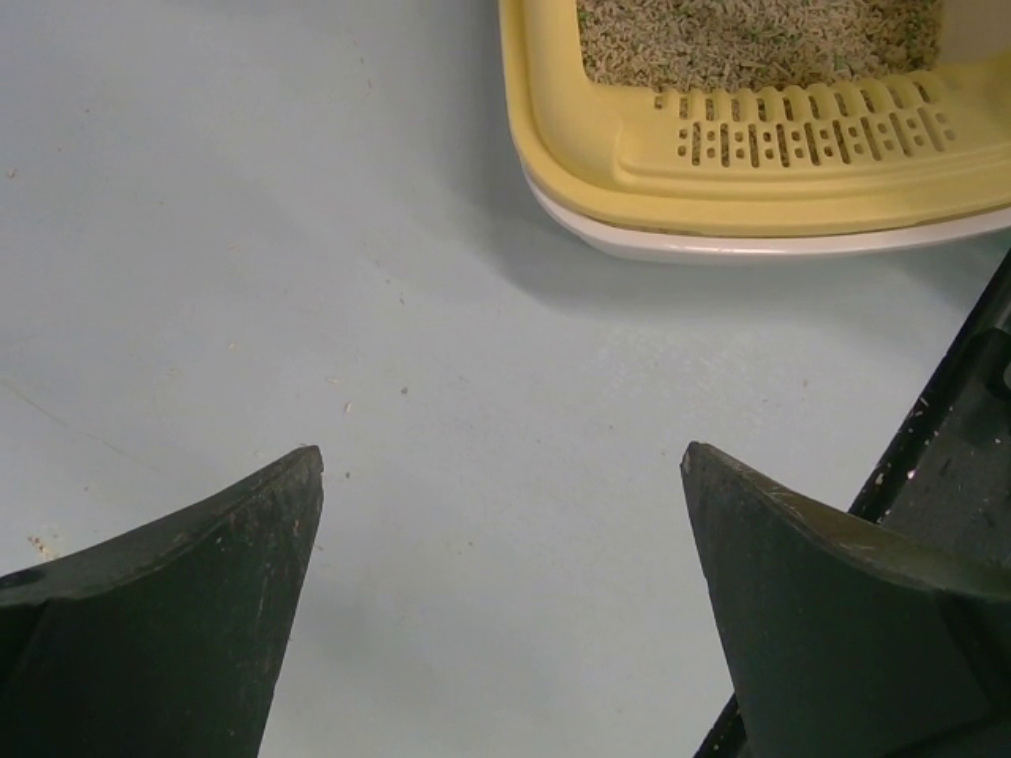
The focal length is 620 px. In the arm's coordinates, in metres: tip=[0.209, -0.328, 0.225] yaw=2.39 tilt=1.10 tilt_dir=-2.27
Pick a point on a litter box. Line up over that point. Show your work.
Litter box: at (893, 161)
Where the gripper would land: (543, 493)
Error right in the image ≈ 0.160 m
Error up in the image ≈ 0.137 m
Image right, in the arm's axes = (cos(yaw), sin(yaw)) = (cos(2.39), sin(2.39)) = (-0.731, 0.683)
Image up, in the arm's axes = (-sin(yaw), cos(yaw)) = (-0.683, -0.731)
Move = error right × image right + error up × image up = 0.160 × (-0.731, 0.683) + 0.137 × (-0.683, -0.731) = (-0.211, 0.009) m
New position = tip + move = (0.209, -0.328) + (-0.211, 0.009) = (-0.002, -0.319) m
Distance to move = √((-0.211)² + 0.009²) = 0.211 m
Lined up before moving (within 0.02 m)? 0.211 ≥ 0.02, so no
